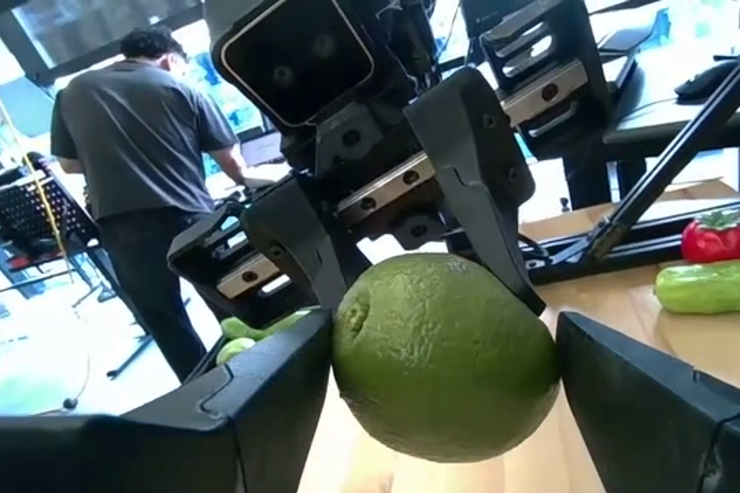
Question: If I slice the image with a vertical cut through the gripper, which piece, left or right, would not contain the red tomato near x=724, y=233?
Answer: left

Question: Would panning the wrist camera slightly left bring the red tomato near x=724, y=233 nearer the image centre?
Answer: no

